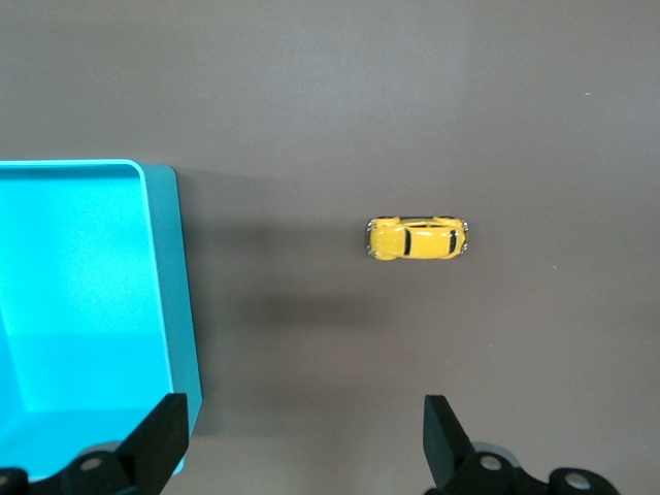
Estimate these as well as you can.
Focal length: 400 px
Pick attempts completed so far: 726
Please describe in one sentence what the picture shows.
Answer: The picture shows a yellow toy car on a plain grey surface, with a bright blue open container to the left and two black gripper fingers at the bottom edge.
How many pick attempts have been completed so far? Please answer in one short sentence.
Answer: A total of 726 pick attempts have been completed so far.
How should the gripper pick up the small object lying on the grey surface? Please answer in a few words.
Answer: Grip it gently by its sides.
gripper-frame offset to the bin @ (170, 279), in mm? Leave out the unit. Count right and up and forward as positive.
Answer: -154, 13, 240
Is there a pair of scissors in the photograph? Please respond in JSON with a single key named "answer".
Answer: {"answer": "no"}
